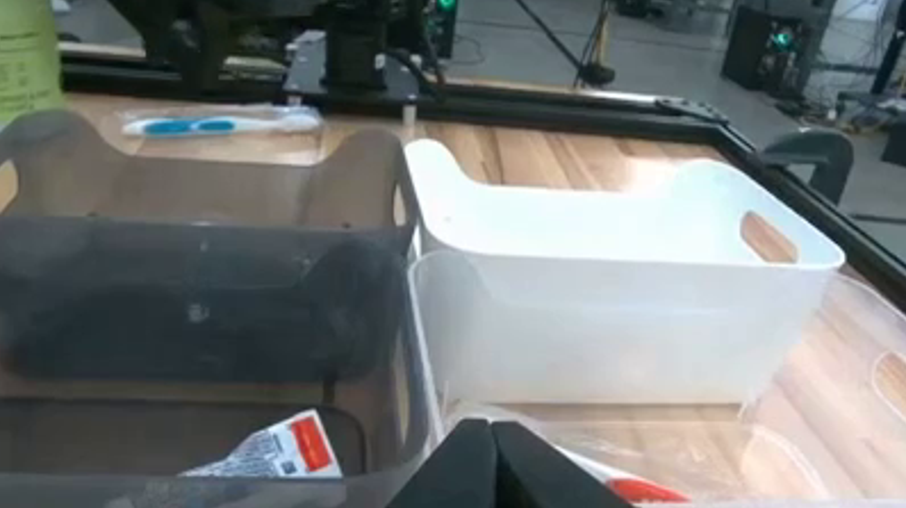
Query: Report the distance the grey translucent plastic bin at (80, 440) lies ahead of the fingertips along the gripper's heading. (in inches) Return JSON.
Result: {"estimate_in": 6.6}
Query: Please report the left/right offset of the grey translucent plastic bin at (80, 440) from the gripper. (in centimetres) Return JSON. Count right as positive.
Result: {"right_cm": -15.4}
